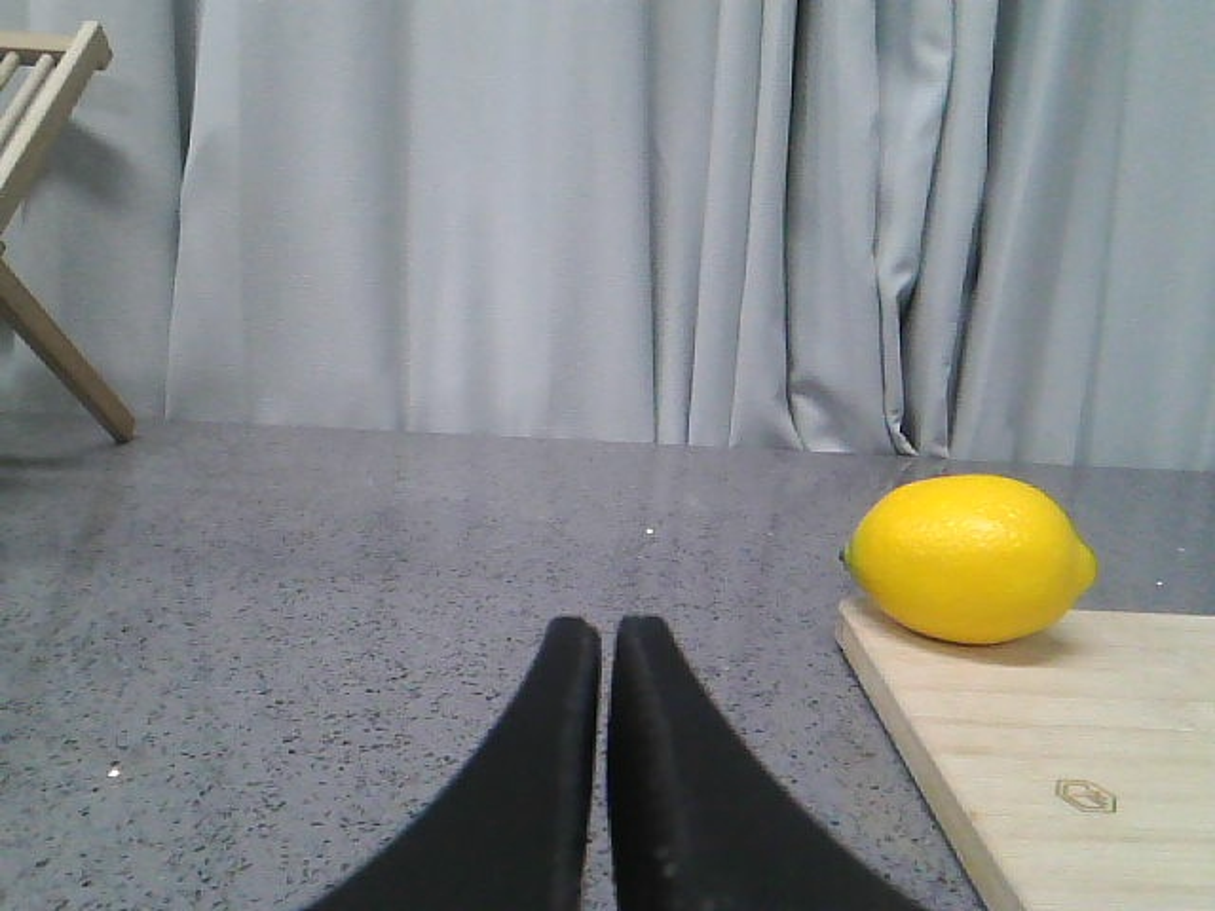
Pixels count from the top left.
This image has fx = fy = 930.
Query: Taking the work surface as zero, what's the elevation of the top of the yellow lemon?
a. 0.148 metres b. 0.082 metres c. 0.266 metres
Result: b
